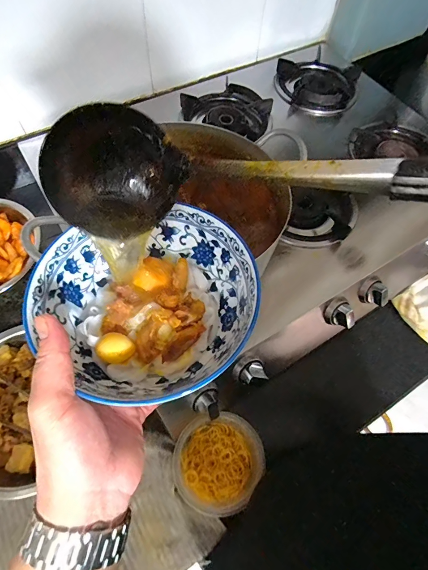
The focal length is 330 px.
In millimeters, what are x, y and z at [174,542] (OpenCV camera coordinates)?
(-58, 379, 488)

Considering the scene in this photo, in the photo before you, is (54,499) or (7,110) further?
(7,110)

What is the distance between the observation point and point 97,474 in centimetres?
19.6

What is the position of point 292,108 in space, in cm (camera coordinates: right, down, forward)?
(18.8, -42.1, 79.2)

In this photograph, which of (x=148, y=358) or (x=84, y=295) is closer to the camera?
(x=148, y=358)

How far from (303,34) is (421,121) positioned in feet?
1.404

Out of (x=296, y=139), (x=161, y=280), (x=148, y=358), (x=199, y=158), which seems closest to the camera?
(x=148, y=358)

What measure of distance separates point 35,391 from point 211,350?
0.433ft

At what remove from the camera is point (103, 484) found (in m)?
0.199

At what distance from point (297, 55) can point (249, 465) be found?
956 millimetres

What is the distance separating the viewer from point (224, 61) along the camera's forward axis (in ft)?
2.892

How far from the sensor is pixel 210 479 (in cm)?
50.9

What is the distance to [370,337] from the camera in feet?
2.169

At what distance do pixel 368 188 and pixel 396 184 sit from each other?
16 millimetres

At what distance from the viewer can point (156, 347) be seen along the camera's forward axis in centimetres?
26.8

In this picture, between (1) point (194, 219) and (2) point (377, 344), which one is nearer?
(1) point (194, 219)

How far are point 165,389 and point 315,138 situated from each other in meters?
0.778

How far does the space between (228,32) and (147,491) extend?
1012mm

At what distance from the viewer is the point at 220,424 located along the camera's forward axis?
0.544 m

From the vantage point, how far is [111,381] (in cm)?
25.4

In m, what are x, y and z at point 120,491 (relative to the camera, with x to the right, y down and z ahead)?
(-0.059, 0.129, 0.208)

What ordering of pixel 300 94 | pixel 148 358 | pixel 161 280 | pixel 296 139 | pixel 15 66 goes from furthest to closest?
1. pixel 300 94
2. pixel 15 66
3. pixel 296 139
4. pixel 161 280
5. pixel 148 358

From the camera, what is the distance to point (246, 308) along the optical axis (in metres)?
0.253
